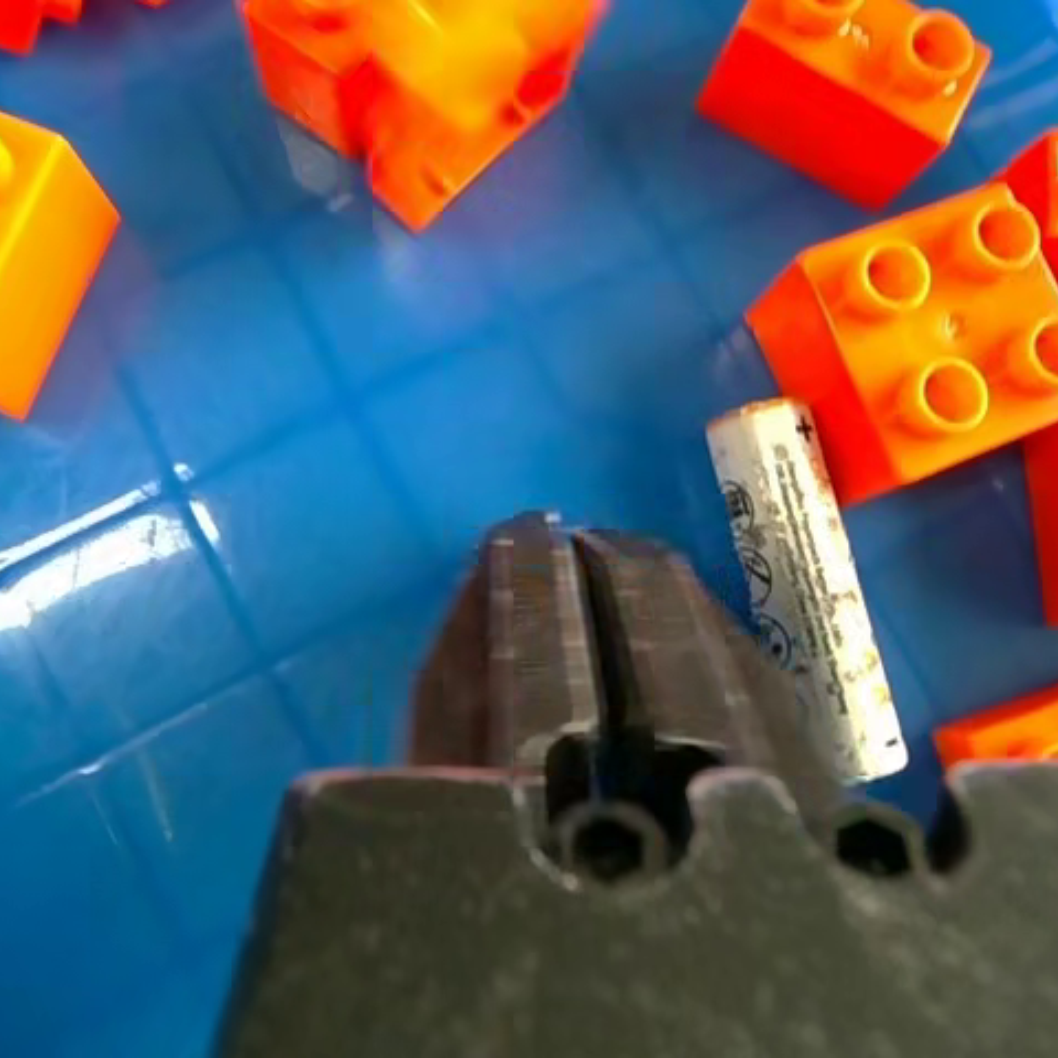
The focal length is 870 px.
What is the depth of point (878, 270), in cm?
10.9
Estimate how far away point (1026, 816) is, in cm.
5.3
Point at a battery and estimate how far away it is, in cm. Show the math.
Pixel: (805, 576)
Edges: (751, 403), (857, 783)
Apparent size = √((857 − 751)² + (783 − 403)²) = 395 px
Actual size ≈ 4.8 cm
Distance from the camera = focal length × actual size / apparent size = 870 × 4.8 / 395 = 10.6 cm
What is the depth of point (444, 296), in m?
0.124
